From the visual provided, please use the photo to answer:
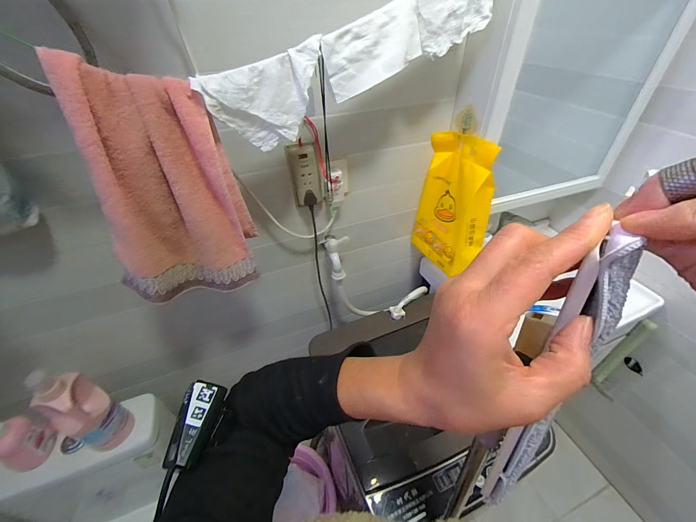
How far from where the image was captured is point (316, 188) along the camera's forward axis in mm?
728

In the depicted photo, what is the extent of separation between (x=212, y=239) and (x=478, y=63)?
2.212 feet

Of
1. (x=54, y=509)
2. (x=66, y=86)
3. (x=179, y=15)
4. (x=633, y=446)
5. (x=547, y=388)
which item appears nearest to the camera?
(x=547, y=388)

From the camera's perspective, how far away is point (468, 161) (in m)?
0.75

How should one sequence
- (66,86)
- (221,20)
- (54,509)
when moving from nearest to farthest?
(66,86)
(221,20)
(54,509)

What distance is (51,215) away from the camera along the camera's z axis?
61.3cm

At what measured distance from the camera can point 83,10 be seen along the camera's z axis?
0.44m

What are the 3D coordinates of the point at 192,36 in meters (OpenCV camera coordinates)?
(-0.250, -0.361, 0.486)

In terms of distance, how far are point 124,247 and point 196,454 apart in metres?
0.39

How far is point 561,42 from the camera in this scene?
96.5 cm

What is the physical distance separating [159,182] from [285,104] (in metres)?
0.24

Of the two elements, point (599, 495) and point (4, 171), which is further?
point (599, 495)

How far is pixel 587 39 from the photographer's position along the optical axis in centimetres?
92.2

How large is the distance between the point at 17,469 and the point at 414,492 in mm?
851

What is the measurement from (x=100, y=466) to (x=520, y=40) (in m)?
1.39

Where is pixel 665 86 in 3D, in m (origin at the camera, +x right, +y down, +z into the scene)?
(0.838, -0.461, 0.799)

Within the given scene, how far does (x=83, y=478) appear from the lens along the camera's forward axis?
76.9 cm

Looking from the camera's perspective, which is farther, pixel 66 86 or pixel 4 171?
pixel 4 171

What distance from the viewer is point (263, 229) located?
2.524 ft

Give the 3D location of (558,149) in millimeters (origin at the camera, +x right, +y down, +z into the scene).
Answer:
(827, -436, 1188)

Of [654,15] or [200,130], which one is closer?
[200,130]

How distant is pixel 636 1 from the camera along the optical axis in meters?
0.80

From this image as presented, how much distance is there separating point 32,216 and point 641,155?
1.49 meters
